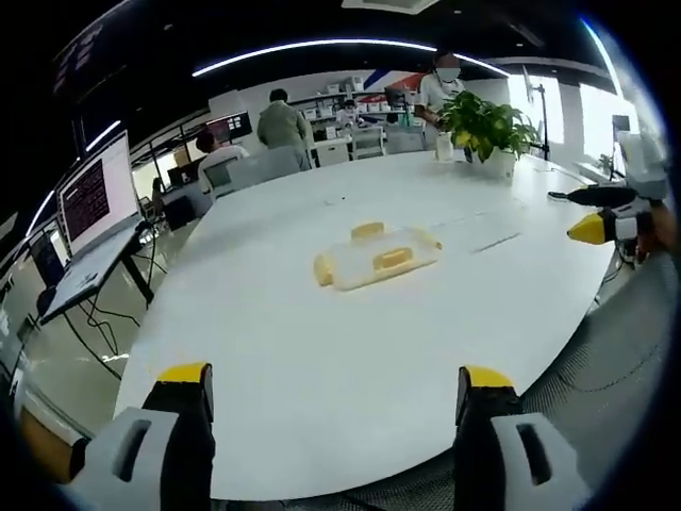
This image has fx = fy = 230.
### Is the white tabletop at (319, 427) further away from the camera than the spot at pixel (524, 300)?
No

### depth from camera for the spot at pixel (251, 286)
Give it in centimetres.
34.9cm

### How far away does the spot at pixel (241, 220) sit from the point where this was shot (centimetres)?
63.2cm

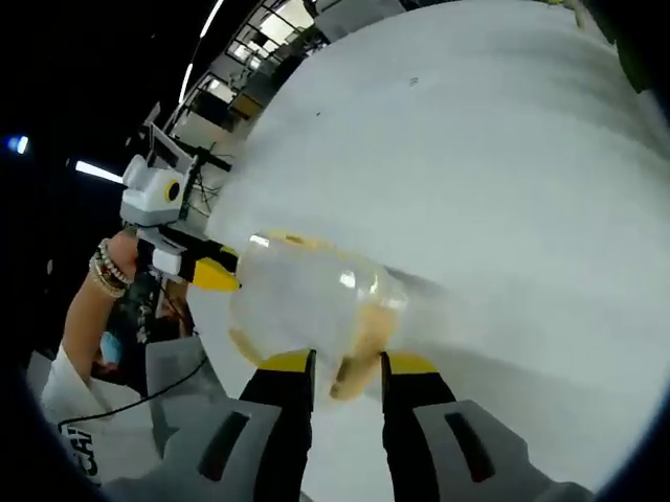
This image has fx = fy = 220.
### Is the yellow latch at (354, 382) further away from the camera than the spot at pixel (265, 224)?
No

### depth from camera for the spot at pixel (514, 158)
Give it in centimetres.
14.0cm

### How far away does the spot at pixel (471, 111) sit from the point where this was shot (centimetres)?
17.7cm

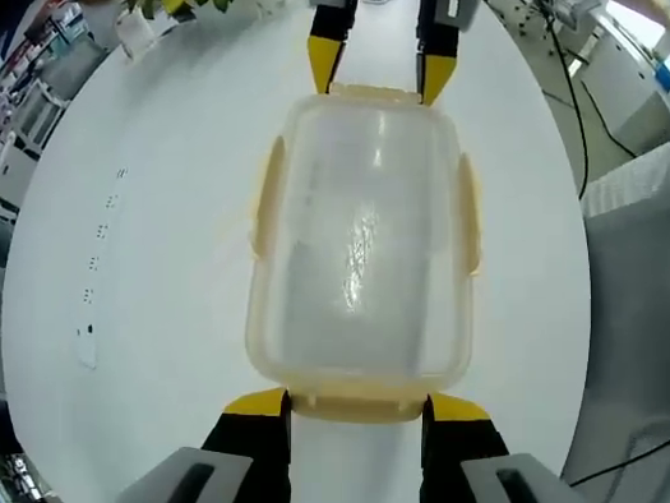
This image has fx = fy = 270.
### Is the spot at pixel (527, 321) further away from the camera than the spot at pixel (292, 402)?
Yes

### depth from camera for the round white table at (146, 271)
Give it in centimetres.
23.8cm

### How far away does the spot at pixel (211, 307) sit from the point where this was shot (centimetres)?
22.3cm

